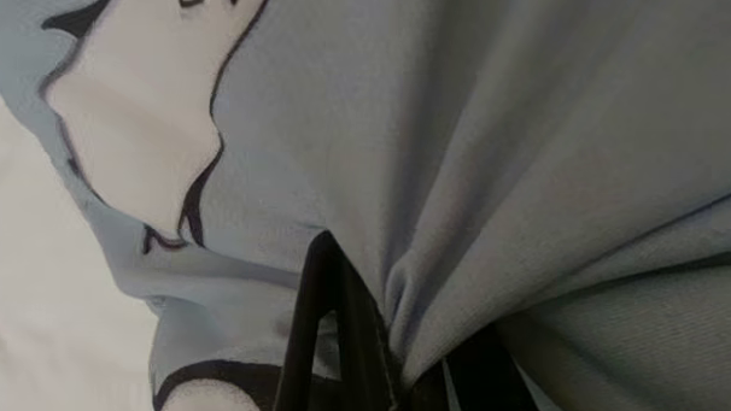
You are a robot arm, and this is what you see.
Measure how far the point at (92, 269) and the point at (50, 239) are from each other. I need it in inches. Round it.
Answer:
about 2in
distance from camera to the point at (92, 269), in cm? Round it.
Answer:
about 48cm
